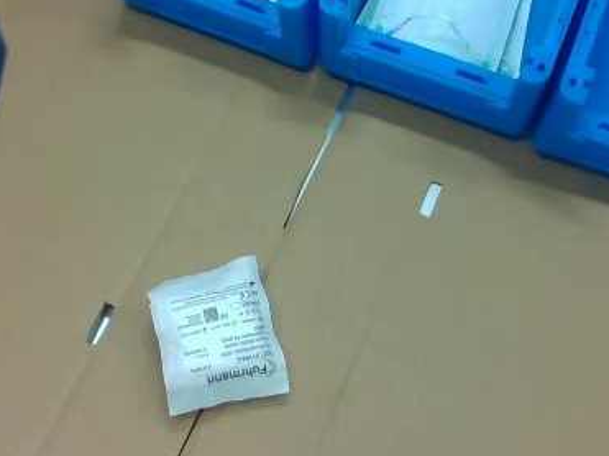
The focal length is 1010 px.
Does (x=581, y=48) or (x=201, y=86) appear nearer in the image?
(x=581, y=48)

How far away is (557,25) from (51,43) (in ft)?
1.167

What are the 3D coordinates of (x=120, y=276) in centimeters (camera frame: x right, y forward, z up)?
(-11.8, 65.3, -3.1)

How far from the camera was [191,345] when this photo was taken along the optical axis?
60.1 cm

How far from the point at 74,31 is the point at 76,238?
0.540ft

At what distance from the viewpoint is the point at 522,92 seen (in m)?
0.621

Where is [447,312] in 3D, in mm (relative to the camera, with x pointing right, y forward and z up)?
(91, 649, -54)

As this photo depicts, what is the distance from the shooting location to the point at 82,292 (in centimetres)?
64.7

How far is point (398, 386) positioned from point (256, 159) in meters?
0.181

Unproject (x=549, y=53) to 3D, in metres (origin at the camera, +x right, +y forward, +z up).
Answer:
(0.145, 0.596, 0.104)

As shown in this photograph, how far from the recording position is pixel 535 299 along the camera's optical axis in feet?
2.149

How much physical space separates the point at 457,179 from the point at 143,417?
0.848 feet

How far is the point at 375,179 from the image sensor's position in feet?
2.256

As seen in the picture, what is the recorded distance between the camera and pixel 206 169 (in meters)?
0.687

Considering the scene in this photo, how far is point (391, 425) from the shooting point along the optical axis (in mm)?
618

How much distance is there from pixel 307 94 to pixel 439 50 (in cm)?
9.7

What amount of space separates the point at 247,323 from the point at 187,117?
0.564 ft

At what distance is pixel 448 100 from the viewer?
679mm

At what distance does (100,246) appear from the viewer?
0.661m

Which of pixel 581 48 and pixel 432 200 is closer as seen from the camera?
pixel 581 48

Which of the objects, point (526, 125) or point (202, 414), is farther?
point (526, 125)
